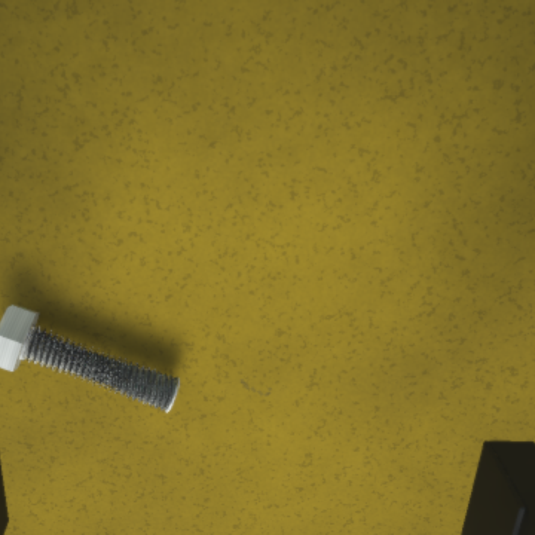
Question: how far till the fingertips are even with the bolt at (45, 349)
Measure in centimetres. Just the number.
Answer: 2.9

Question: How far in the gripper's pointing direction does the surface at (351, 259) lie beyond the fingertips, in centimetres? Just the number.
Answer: 3.6

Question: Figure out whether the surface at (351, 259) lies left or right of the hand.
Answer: right

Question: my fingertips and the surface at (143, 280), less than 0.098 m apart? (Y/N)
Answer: Y

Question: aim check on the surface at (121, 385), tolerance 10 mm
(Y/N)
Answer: N

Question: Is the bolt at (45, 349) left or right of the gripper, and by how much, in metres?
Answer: 0.039 left

